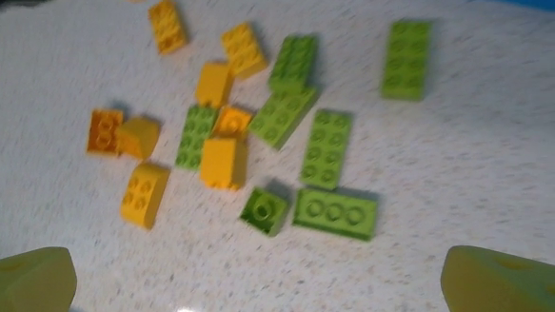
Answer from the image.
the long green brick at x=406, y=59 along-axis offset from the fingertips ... 9 in
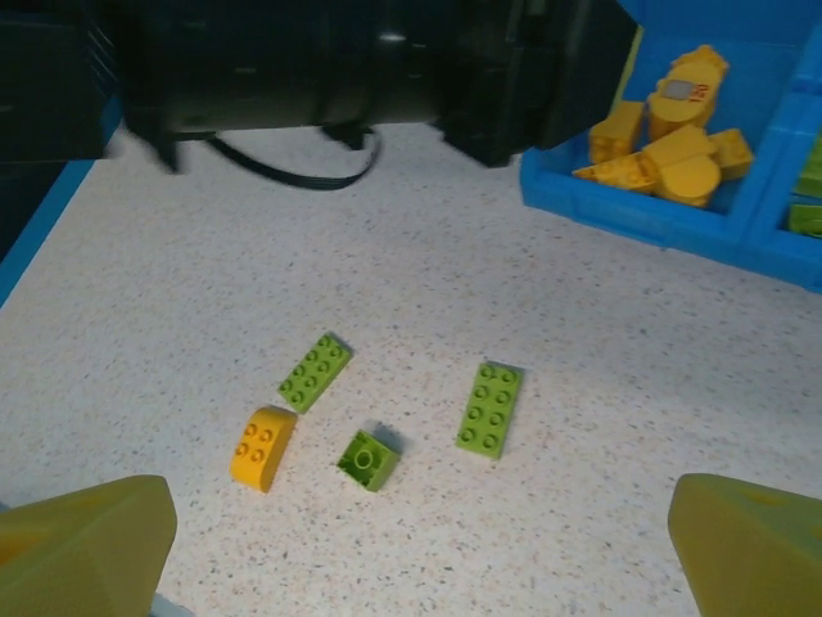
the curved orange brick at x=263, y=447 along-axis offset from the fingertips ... 9 in
